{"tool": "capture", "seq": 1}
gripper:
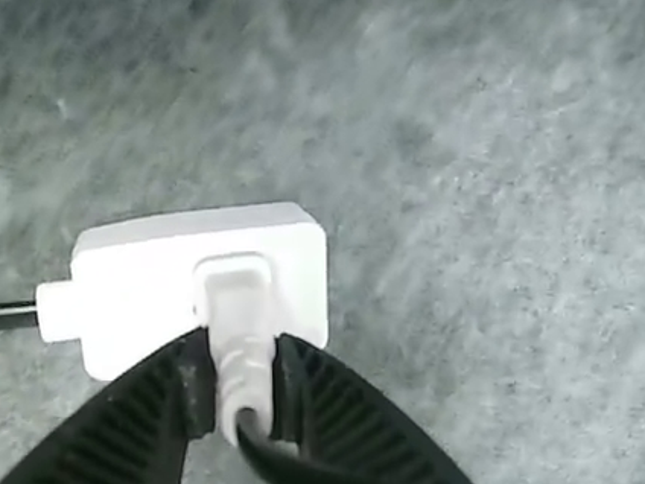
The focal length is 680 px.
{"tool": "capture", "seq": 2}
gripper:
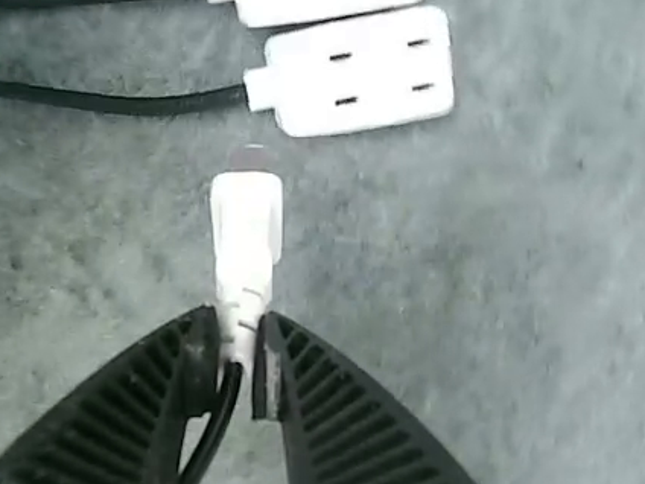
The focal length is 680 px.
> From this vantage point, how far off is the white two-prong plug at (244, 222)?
5.5 inches from the camera.
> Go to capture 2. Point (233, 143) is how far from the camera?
Around 8.0 inches.
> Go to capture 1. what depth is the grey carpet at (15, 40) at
Its depth is about 4.8 inches.
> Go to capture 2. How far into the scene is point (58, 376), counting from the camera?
About 8.3 inches from the camera.
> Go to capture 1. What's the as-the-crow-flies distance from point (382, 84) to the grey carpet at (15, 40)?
Best guess: 2.8 inches.
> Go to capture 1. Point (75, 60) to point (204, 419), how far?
Roughly 2.7 inches.
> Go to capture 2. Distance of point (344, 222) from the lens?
Estimated at 8.6 inches.
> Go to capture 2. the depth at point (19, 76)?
Point (19, 76) sits about 7.3 inches away.
